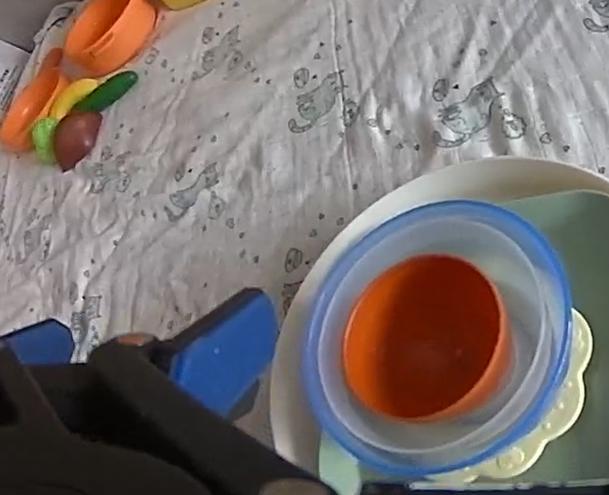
Which one's nearer, point (404,203) or point (42,295)? Answer: Comparing how far point (404,203) and point (42,295) are from the camera, the nearer is point (404,203).
Is it point (260,311) or point (471,61) that's closer to the camera? Answer: Comparing point (260,311) and point (471,61), the smaller distance from the camera belongs to point (260,311).
Taking depth into account, what's the distance between point (404,203) and point (471,61) in metres? Answer: The vector from point (404,203) to point (471,61) has a length of 0.104 metres.
Report the depth value at point (557,180). I need it in metres. Answer: Along the camera's viewing axis, point (557,180) is 0.268 metres out.
How far back from the lens is point (508,396) in metres? Answer: Point (508,396) lies at roughly 0.212 metres from the camera.
How far back from the lens is point (512,323) in metres? Answer: As far as I can tell, point (512,323) is 0.222 metres from the camera.
How long would a straight line from point (508,396) to point (557,180) be in metres? Answer: The segment joining point (508,396) and point (557,180) has a length of 0.104 metres.
